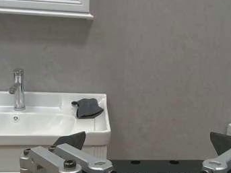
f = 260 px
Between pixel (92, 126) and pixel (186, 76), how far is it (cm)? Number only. 60.7
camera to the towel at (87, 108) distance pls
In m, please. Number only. 1.183
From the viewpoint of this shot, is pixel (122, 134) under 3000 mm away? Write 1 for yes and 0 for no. 1
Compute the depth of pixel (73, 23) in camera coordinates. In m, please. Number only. 1.280
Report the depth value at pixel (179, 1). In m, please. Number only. 1.309
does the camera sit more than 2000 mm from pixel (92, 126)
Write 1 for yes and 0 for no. 0
